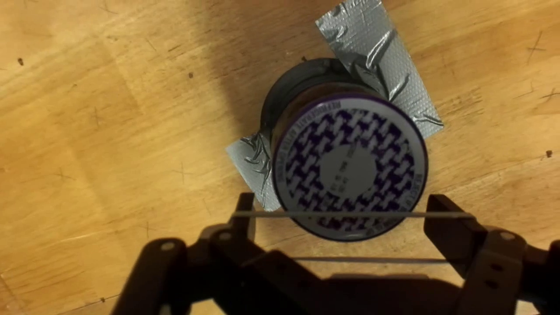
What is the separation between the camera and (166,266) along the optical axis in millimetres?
96

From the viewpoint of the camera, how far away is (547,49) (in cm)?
23.9

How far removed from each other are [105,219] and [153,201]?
0.05 metres

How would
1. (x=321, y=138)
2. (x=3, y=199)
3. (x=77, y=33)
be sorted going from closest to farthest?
1. (x=321, y=138)
2. (x=77, y=33)
3. (x=3, y=199)

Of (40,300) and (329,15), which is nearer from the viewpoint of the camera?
(329,15)

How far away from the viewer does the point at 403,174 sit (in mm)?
138

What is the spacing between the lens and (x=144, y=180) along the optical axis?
28.5 centimetres

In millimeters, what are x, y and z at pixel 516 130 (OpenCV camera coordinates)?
(185, -23, 254)

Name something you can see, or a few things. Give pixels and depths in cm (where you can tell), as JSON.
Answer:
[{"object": "band", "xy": [354, 215]}, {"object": "purple-and-white lid", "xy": [350, 170], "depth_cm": 13.8}]

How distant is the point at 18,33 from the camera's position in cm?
26.0

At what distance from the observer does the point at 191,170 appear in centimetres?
28.0

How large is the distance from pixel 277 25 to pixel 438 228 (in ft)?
0.60

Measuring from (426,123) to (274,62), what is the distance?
13.0 centimetres

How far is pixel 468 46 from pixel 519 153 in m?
0.10

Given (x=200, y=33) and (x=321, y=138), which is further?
(x=200, y=33)

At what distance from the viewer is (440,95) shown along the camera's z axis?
0.824 ft

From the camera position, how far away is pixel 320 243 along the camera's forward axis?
29.1 cm

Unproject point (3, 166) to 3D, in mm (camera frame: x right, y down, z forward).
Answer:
(-251, 6, 290)
